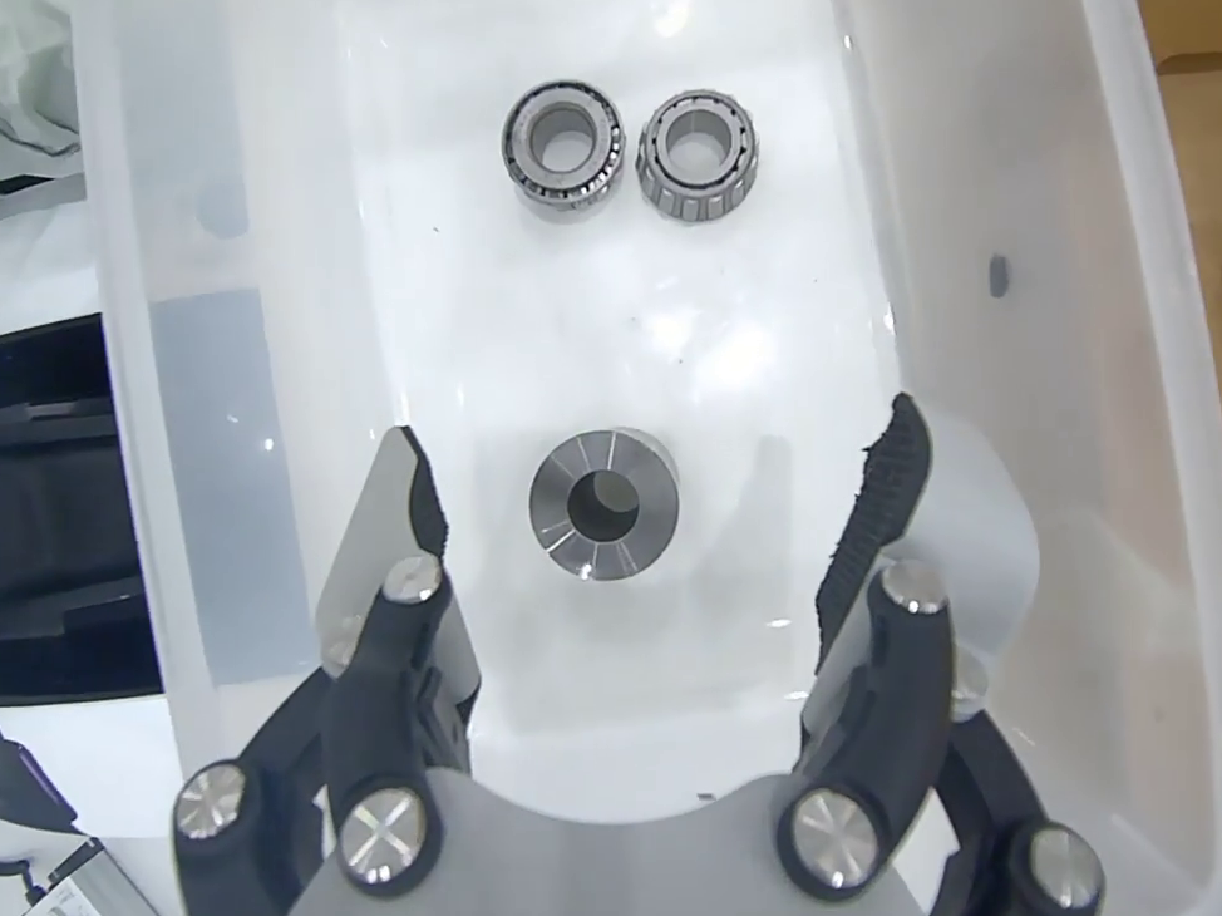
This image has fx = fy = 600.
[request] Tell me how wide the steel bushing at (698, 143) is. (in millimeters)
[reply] approx. 37mm
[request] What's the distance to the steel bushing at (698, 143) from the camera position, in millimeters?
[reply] approx. 187mm
